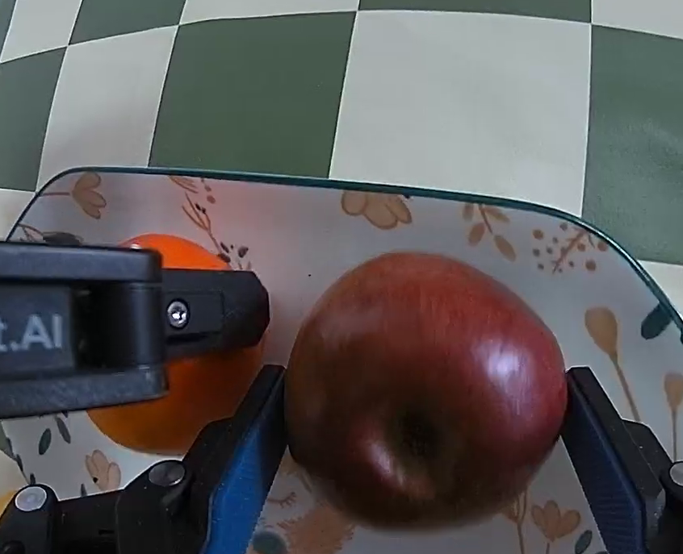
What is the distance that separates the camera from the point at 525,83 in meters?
0.14

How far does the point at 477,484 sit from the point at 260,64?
0.504ft

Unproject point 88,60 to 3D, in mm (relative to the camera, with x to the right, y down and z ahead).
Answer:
(-127, -100, 203)

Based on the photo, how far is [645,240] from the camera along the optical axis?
0.419 ft

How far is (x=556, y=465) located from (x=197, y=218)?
0.14m

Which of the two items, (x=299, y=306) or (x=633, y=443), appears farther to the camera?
(x=299, y=306)

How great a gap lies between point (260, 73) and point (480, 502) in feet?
0.51

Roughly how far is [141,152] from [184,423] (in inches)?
4.59

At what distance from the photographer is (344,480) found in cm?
9.1

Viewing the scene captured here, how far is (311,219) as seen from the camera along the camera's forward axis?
13.9cm

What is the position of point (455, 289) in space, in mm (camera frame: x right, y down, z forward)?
(22, 3, 94)

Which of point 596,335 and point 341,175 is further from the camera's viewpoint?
point 341,175

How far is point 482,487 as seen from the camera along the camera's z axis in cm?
8.7

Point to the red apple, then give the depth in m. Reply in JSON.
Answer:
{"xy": [428, 391], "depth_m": 0.087}

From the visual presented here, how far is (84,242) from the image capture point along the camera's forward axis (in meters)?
0.18

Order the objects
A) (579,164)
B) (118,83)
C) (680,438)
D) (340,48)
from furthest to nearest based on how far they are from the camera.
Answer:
1. (118,83)
2. (340,48)
3. (579,164)
4. (680,438)

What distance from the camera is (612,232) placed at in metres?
0.13

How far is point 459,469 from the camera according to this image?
86mm
